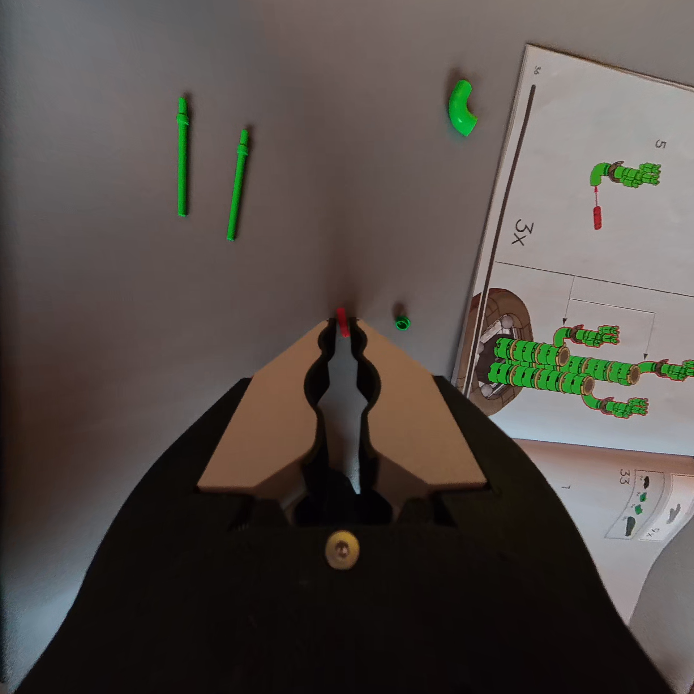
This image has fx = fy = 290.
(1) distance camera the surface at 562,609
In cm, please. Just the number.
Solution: 4.3
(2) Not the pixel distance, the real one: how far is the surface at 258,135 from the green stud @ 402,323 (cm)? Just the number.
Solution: 11.3
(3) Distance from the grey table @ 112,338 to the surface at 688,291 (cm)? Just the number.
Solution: 31.6
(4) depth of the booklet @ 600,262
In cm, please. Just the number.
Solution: 16.0
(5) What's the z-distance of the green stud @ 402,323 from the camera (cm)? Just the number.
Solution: 15.7
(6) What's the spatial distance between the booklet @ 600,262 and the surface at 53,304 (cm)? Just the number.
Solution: 28.4
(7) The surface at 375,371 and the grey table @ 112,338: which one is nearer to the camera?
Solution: surface at 375,371
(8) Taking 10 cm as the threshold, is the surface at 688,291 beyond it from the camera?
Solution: yes
